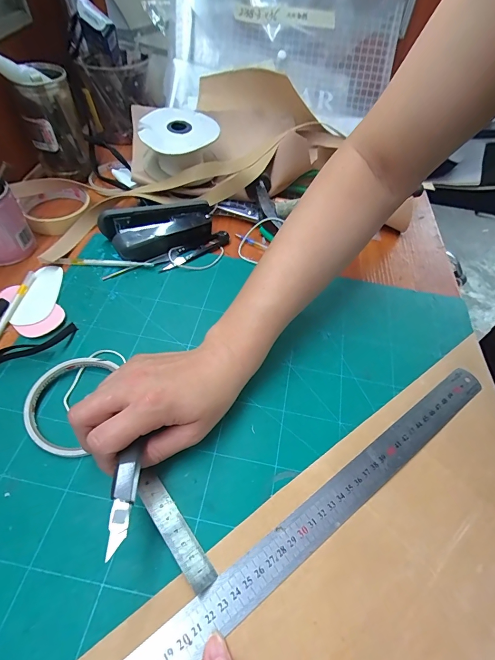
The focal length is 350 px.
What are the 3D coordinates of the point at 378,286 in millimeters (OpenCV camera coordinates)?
(156, -49, 418)

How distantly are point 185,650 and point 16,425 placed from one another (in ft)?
0.683

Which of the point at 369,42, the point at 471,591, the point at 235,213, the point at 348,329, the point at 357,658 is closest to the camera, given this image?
the point at 357,658

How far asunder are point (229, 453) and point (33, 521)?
14.8 cm

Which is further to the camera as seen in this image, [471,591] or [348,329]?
[348,329]

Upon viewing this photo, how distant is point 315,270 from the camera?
0.307m

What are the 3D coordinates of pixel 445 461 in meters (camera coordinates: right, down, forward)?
(0.165, 0.111, 0.281)

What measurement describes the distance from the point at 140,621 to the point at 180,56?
2.152ft

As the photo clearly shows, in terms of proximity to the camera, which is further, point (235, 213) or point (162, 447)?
point (235, 213)

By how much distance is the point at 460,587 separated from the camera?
0.726 ft

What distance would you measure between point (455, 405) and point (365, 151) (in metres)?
0.237

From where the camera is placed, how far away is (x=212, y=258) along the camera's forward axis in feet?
1.393

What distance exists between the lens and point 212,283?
1.298ft

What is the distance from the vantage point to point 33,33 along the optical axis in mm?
496

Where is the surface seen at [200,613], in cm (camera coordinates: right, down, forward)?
(-3.0, 18.2, 20.5)

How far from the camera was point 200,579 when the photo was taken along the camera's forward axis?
215mm

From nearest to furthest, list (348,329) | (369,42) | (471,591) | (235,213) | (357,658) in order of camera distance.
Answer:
1. (357,658)
2. (471,591)
3. (348,329)
4. (235,213)
5. (369,42)

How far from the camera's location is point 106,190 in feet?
1.598

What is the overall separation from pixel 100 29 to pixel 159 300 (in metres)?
0.369

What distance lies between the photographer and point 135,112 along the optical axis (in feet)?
1.695

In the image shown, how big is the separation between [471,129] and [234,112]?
0.351 metres

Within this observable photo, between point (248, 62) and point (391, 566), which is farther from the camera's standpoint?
point (248, 62)

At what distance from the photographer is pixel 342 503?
0.252 m
